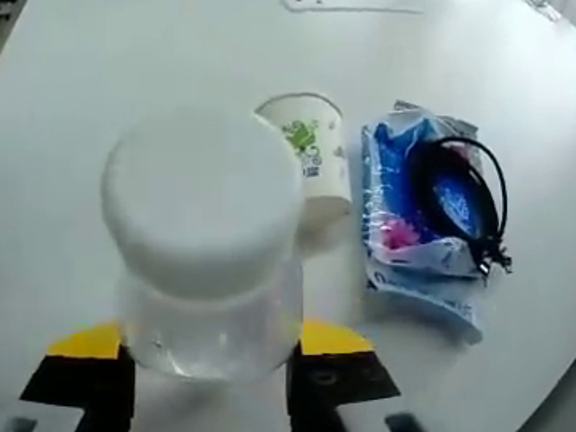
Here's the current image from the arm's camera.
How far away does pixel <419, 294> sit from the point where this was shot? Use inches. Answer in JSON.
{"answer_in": 8.1}
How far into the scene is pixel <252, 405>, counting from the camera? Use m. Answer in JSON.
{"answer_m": 0.182}
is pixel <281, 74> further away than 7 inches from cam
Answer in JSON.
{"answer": true}
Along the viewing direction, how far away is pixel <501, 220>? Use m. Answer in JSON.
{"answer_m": 0.289}
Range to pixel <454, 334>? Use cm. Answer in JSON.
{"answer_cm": 22.3}
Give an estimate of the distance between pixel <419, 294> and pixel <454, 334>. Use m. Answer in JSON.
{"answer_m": 0.059}
